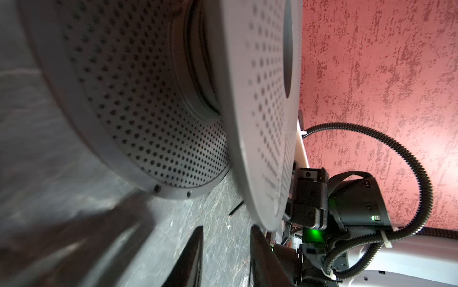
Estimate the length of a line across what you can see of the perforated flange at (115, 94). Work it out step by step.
Physical span ~ 5.9 cm
Opposite edges: (67, 116), (173, 70)
Span in pixels = sqrt((173 - 67)**2 + (116 - 70)**2) = 116 px
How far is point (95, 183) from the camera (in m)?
0.067
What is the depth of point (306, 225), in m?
0.172
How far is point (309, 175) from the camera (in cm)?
19.8
